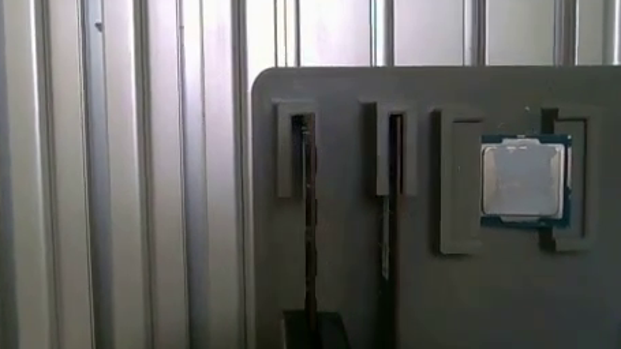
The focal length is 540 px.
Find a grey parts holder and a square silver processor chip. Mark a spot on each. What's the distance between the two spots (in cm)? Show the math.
Grey parts holder: at (527, 308), depth ≈ 22.4 cm
Square silver processor chip: at (524, 169), depth ≈ 21.1 cm
Offset across the image ≈ 5.9 cm
Depth offset = 22.4 - 21.1 = 1.3 cm
Total distance = √(offset across the image² + depth offset²) = √(5.9² + 1.3²) = 6.0 cm
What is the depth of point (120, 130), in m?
0.219
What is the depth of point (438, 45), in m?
0.222
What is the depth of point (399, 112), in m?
0.194
